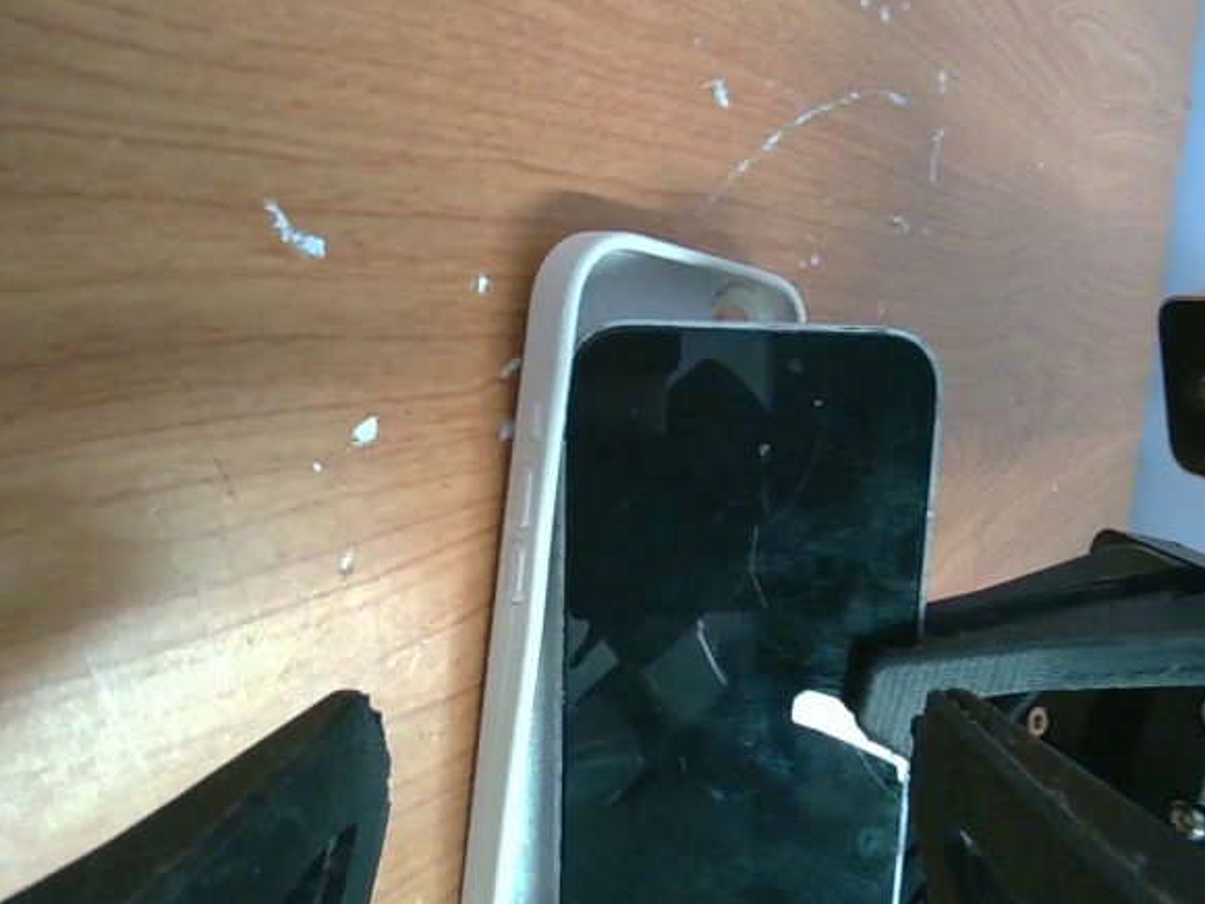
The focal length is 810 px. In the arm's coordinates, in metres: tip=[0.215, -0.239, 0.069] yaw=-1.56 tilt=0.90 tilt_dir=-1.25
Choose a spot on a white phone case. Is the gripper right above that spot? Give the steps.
White phone case: pixel (606, 276)
Where the gripper would land: (364, 611)
Gap right in the picture ≈ 0.053 m
Gap up in the picture ≈ 0.054 m
Picture right, in the arm's axes = (cos(yaw), sin(yaw)) = (cos(-1.56), sin(-1.56)) = (0.011, -1.000)
Picture up, in the arm's axes = (-sin(yaw), cos(yaw)) = (1.000, 0.011)
Move = gap right × picture right + gap up × picture up = 0.053 × (0.011, -1.000) + 0.054 × (1.000, 0.011) = (0.055, -0.052) m
New position = tip + move = (0.215, -0.239) + (0.055, -0.052) = (0.270, -0.291) m
Distance to move = √(0.055² + (-0.052)²) = 0.076 m
Lined up (within 0.02 m)? 0.076 ≥ 0.02, so no
